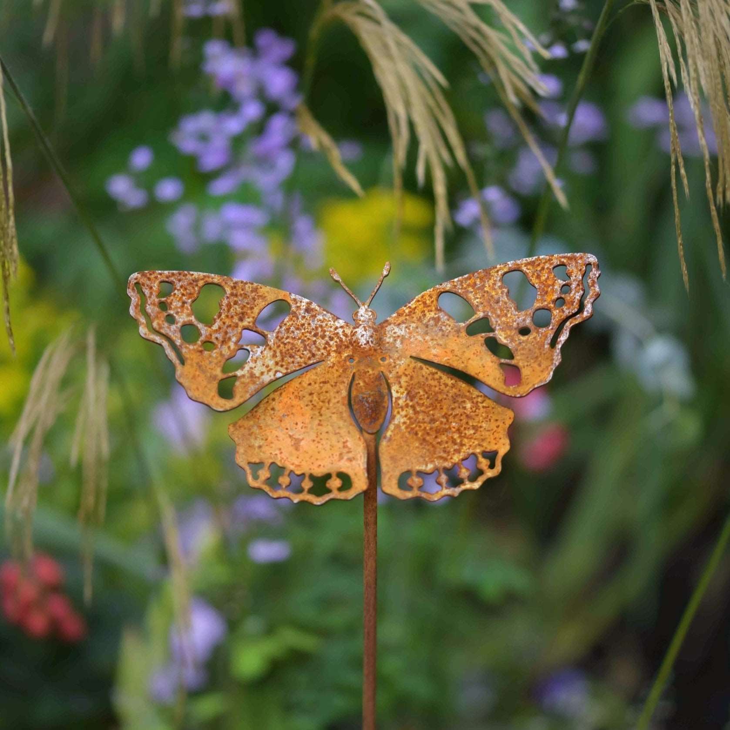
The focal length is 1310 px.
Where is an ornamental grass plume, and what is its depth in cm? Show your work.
Pixel: (92, 452)
Opposite edges: (88, 601), (92, 329)
Span in pixels = √((92 − 88)² + (601 − 329)²) = 272 px
Actual span ≈ 9.7 cm
Distance = focal length × actual span ÷ span in pixels = 1310 × 9.7 ÷ 272 = 46.7 cm
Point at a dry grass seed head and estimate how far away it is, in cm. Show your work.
Pixel: (36, 439)
Opposite edges: (14, 546), (62, 334)
Span in pixels = √((62 − 14)² + (546 − 334)²) = 217 px
Actual span ≈ 7.5 cm
Distance = focal length × actual span ÷ span in pixels = 1310 × 7.5 ÷ 217 = 45.3 cm
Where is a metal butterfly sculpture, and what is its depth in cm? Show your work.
Pixel: (368, 374)
Opposite edges: (179, 381), (555, 366)
Span in pixels = √((555 − 179)² + (381 − 366)²) = 376 px
Actual span ≈ 10.5 cm
Distance = focal length × actual span ÷ span in pixels = 1310 × 10.5 ÷ 376 = 36.6 cm
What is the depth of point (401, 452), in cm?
36.6
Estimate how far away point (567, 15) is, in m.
0.468
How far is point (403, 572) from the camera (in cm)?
64.6
